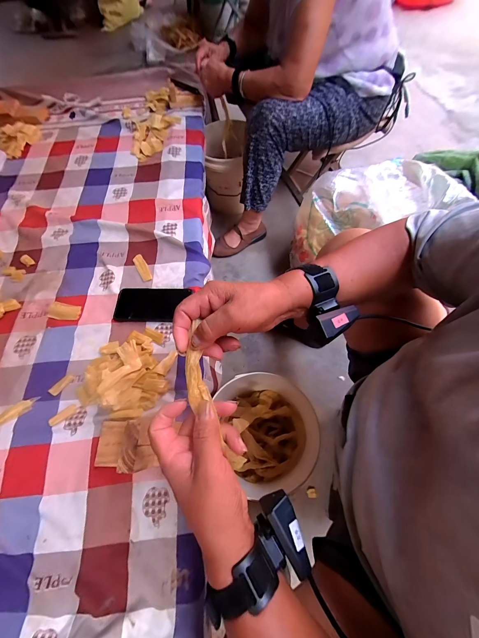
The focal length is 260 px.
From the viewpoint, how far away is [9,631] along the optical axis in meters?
0.349

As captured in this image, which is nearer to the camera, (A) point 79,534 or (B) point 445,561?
(B) point 445,561

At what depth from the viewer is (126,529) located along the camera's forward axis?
15.44 inches

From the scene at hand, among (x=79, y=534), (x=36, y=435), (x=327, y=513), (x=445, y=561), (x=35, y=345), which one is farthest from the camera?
(x=327, y=513)

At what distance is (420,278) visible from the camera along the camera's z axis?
12.47 inches

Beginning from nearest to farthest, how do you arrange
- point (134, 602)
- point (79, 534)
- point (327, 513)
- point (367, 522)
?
point (367, 522) → point (134, 602) → point (79, 534) → point (327, 513)

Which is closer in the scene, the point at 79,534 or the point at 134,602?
the point at 134,602

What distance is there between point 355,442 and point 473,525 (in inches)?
5.94

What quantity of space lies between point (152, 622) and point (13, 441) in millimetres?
360

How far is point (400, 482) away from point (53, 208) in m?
0.907

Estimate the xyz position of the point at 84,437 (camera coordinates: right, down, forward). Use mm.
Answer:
(-270, 208, 447)

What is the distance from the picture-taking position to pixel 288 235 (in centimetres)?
105.1

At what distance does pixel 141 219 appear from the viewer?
651mm

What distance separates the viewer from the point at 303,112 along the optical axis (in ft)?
2.208

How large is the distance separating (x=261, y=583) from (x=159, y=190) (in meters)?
0.769

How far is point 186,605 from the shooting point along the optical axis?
0.349 metres

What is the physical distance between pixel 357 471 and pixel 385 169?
2.233 feet

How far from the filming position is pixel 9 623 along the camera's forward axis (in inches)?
13.86

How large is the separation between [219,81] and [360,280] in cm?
74.2

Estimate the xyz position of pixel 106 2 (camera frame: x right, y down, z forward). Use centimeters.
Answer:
(-83.5, -199.1, 160.6)

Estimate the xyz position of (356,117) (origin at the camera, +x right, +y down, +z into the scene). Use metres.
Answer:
(0.357, -0.611, 0.775)

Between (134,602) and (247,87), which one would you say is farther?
(247,87)

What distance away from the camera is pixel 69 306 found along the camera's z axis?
0.558m
